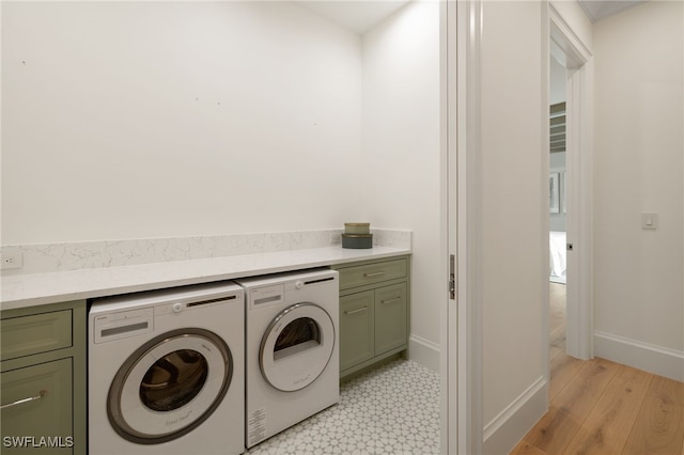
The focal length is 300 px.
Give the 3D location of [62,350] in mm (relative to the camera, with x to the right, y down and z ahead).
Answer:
(-1076, 475, 1151)

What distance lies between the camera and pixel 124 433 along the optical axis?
1222 mm

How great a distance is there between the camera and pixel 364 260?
2.12m

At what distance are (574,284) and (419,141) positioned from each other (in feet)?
5.41

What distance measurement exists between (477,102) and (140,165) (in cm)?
191

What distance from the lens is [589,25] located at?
231cm

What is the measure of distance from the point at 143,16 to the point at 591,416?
353 centimetres

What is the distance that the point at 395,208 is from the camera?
8.54 feet

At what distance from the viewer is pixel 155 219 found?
74.9 inches

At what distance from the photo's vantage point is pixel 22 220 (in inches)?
60.1

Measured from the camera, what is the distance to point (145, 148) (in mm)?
1869

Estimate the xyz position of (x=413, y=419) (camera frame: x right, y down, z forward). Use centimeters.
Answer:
(41, 112, 174)

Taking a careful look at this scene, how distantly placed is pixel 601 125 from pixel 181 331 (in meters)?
3.16

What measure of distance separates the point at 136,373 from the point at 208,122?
1.60 meters

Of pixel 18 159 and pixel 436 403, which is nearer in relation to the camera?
pixel 18 159

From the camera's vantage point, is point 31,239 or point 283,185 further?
point 283,185

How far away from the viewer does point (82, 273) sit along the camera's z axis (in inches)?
61.2

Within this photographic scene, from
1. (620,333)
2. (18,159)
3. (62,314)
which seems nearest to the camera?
(62,314)

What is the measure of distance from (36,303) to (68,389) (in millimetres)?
354

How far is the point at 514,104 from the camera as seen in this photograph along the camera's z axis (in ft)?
4.75

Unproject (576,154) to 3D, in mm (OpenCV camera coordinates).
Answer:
(1809, -564, 2307)

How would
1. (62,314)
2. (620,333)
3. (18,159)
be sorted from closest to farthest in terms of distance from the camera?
(62,314) → (18,159) → (620,333)

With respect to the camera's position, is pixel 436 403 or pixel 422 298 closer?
pixel 436 403
